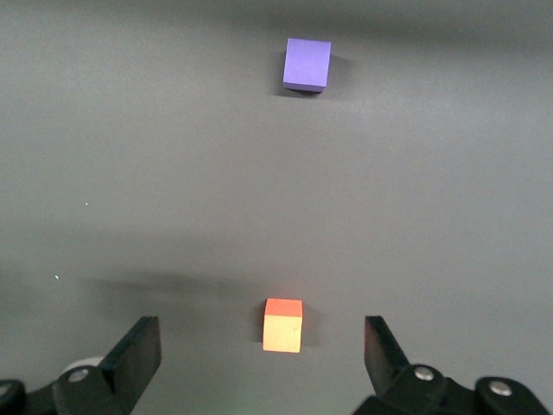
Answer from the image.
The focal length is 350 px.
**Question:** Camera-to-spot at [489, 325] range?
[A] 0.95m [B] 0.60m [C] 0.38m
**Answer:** [B] 0.60m

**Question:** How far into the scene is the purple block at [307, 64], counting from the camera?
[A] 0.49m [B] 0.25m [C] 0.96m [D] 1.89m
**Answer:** [A] 0.49m

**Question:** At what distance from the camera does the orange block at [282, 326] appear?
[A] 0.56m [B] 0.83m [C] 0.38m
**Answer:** [A] 0.56m

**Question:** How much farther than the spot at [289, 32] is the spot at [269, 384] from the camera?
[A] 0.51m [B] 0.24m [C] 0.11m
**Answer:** [C] 0.11m

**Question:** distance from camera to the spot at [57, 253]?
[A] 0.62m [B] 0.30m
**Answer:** [A] 0.62m

